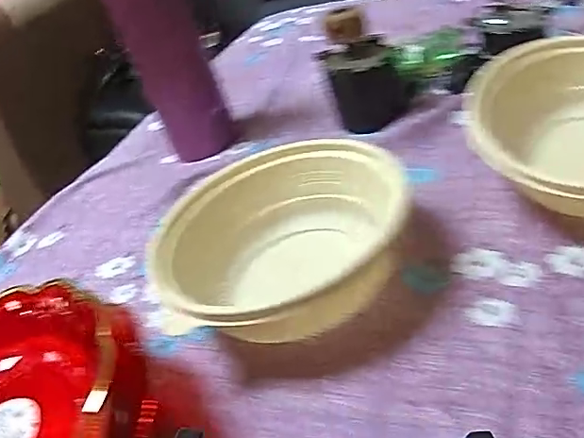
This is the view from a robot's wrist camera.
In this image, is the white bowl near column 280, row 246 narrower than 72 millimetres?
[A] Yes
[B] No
[B]
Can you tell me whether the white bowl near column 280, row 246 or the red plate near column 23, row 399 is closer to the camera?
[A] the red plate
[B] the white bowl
[A]
